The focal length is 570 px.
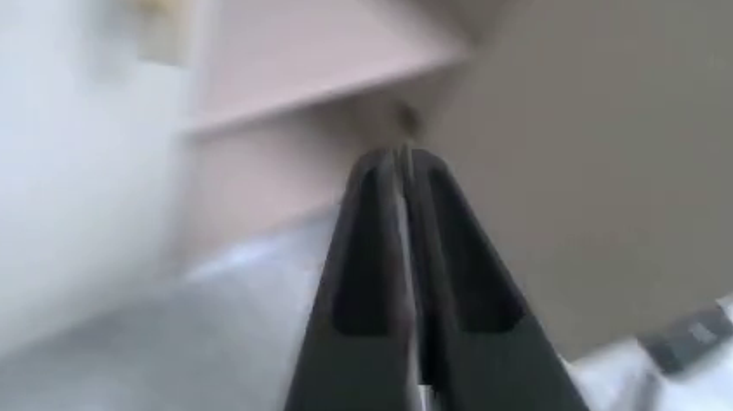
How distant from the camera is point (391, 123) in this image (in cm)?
74.0

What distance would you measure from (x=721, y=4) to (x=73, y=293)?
61.6cm

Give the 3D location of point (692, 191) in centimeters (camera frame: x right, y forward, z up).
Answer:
(29.4, 51.5, 1.3)

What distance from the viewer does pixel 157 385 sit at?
719 millimetres

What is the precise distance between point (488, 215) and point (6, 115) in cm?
52.5

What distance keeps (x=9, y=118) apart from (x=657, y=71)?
0.481 metres

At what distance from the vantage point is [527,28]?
54.2 cm

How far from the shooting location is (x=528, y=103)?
580 millimetres

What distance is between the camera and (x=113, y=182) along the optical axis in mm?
418

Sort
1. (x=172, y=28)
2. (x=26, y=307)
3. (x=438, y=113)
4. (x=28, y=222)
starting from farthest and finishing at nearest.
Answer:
(x=438, y=113) → (x=26, y=307) → (x=28, y=222) → (x=172, y=28)

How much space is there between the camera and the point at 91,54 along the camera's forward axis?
29.5cm

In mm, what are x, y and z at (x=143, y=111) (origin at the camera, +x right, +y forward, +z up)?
(-145, 364, 61)

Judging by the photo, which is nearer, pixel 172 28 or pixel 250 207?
pixel 172 28

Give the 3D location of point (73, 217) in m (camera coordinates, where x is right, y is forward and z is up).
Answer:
(-0.222, 0.425, -0.009)

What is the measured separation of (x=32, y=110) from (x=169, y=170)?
0.491ft

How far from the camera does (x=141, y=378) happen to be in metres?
0.716

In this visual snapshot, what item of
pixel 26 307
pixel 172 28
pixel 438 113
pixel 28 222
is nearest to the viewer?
pixel 172 28

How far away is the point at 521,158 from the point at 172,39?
43.3 centimetres

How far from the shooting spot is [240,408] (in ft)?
2.450

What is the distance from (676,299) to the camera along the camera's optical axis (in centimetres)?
58.6

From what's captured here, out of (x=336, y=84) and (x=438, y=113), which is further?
(x=438, y=113)

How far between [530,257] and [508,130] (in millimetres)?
165

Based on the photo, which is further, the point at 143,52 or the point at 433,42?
the point at 433,42
